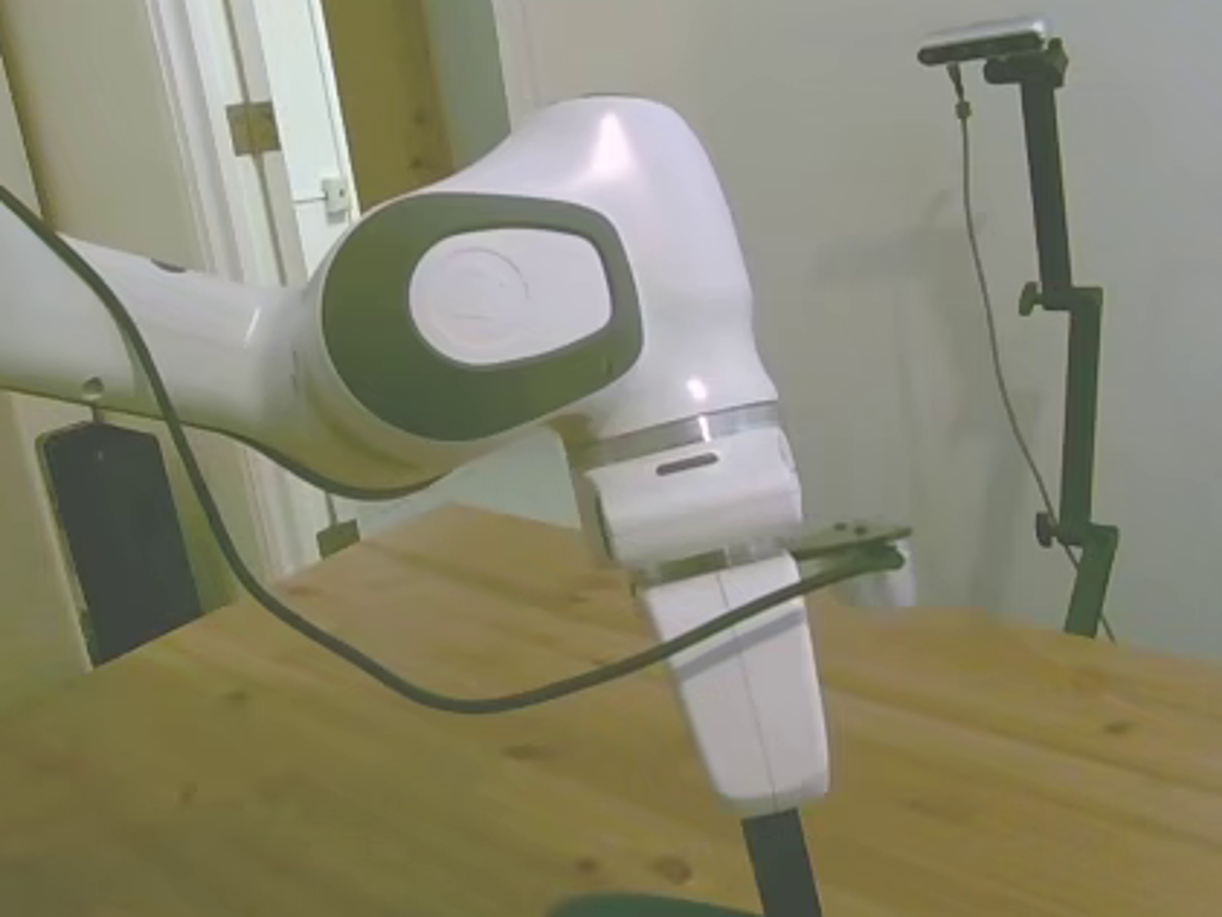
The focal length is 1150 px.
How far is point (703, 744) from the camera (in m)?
0.347
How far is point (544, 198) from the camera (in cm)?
40.3
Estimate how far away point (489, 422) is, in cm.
38.0
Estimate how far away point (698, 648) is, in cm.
35.3
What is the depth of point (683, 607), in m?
0.358
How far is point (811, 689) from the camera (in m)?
0.348
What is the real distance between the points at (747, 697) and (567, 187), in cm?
18.9
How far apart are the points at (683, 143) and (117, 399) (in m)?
0.240
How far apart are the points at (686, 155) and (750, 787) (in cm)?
22.9
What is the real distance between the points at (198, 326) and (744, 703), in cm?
26.1
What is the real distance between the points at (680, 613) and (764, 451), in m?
0.071
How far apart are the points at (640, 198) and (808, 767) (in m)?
0.205
